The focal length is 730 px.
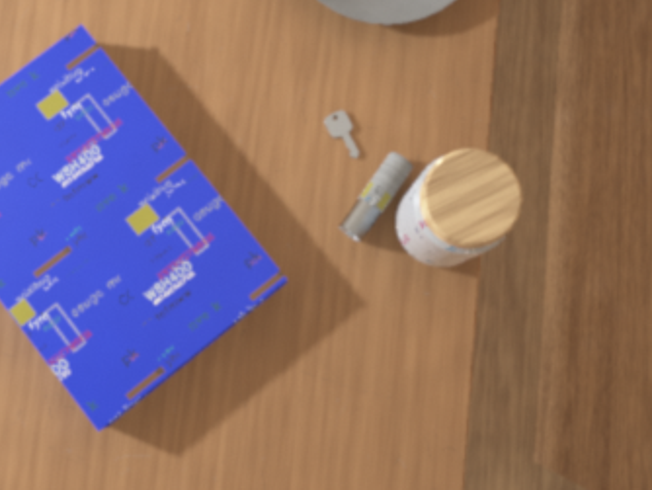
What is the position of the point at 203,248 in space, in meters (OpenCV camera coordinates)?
(-0.089, 0.003, 0.529)

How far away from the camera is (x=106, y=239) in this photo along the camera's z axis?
527mm

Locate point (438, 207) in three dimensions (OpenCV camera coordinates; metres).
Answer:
(0.069, -0.023, 0.457)

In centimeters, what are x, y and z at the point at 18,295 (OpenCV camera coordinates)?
(-22.1, 3.6, 52.0)

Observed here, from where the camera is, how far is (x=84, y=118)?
538mm

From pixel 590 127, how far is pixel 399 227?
0.86 m

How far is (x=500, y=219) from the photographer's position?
45.7 cm

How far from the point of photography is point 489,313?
56.31 inches

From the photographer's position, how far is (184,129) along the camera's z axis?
0.57 m

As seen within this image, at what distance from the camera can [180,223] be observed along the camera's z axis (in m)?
0.53

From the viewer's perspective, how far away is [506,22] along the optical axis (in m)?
1.51

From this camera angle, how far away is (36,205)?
52.8 centimetres

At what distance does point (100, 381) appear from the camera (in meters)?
0.51

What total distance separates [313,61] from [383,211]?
0.13 meters

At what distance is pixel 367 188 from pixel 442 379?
15.3 cm
